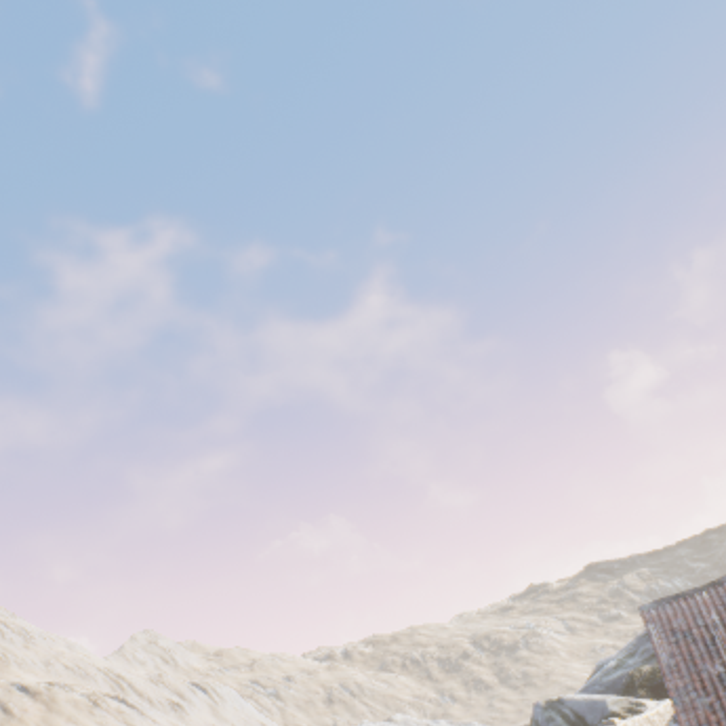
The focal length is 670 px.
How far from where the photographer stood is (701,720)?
41.2 feet

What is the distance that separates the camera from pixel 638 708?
27118 millimetres

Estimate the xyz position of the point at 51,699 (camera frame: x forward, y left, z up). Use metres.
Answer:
(67.08, 31.56, -34.67)

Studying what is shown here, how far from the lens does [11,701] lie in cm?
6568

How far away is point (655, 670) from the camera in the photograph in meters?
31.7

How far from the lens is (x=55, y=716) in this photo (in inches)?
2511

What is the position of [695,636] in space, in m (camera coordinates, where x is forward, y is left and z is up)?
(14.48, -7.79, -6.39)

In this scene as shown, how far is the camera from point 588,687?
32.0 m

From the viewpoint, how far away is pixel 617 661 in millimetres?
32658

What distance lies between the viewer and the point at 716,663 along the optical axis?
44.4ft

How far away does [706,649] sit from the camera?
46.2ft

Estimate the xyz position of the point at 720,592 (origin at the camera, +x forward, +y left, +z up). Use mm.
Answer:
(15258, -8770, -5611)
